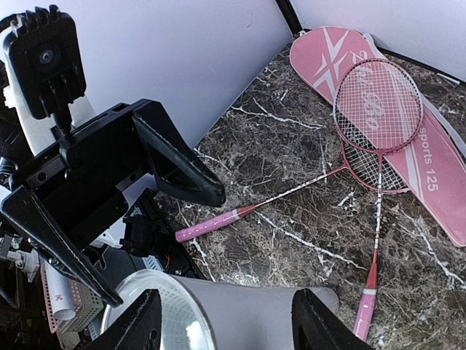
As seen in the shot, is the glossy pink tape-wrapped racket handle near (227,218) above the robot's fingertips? Yep.
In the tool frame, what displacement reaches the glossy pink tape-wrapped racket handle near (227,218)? 0.1 cm right, 22.5 cm down, 37.9 cm forward.
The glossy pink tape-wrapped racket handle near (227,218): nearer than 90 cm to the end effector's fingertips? Yep.
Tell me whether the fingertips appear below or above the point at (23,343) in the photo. Above.
